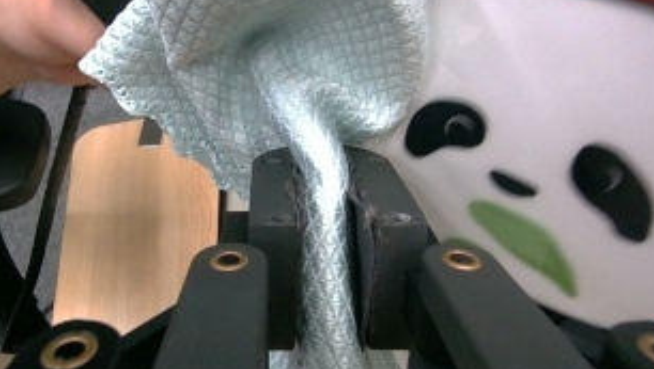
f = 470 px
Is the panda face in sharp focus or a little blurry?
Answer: A little blurry
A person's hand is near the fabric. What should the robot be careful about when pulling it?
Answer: Pull gently and avoid the person's hand
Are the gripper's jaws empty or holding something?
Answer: Holding something
i need the depth for pixel [372, 210]
I need it in centimetres. Format: JSON
Answer: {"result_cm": 7.8}
Compare the depth of the cloth seen at [274, 22] and pixel [24, 148]; which is closer to the camera? Format: JSON
Answer: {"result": "cloth seen at [274, 22]"}
